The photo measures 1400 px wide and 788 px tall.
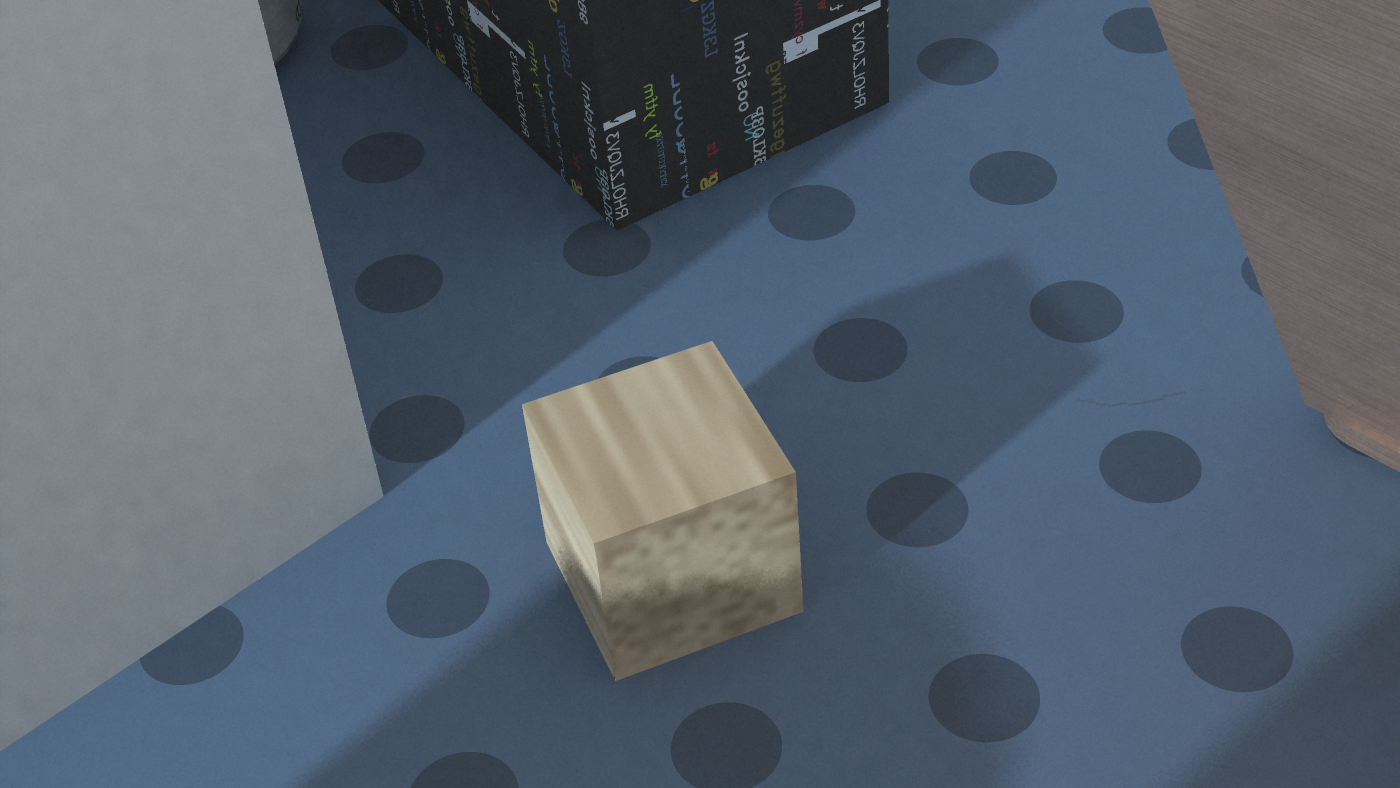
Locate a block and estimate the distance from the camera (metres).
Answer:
(666, 508), 0.314 metres

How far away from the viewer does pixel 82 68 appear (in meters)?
0.280

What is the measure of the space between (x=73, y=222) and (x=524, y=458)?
102 mm

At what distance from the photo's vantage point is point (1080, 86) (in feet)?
1.426

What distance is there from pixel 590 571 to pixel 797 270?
100 millimetres

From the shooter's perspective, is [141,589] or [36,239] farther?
[141,589]

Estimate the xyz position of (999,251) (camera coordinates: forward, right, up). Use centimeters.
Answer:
(40.0, 5.6, 2.7)

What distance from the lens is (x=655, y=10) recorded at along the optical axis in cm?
38.4

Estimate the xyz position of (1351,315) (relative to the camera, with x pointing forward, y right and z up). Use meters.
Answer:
(0.302, 0.093, 0.011)

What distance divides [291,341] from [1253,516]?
15.8cm

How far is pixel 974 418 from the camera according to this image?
1.209ft

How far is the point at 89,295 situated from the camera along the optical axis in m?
0.299

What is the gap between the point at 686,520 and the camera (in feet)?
1.032

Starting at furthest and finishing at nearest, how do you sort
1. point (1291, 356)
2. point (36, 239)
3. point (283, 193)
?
point (1291, 356) > point (283, 193) > point (36, 239)

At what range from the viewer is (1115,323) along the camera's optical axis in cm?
38.3

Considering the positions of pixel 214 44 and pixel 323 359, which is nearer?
pixel 214 44

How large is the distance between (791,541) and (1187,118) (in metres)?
0.150

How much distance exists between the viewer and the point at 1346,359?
0.321 meters
